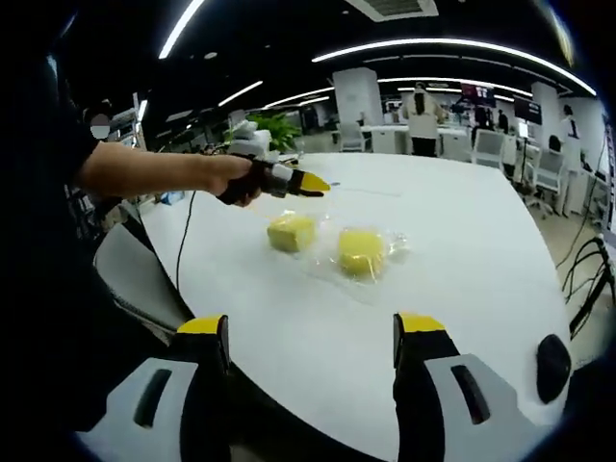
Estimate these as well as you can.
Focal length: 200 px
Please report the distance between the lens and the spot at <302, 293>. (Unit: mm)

About 303 millimeters

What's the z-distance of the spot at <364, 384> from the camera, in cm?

About 16.2 centimeters

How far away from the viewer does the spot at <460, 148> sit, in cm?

About 209.7 centimeters

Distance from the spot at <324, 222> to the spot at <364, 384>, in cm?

About 36.8 centimeters

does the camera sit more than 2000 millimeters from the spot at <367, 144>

Yes

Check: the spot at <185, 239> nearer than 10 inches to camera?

No

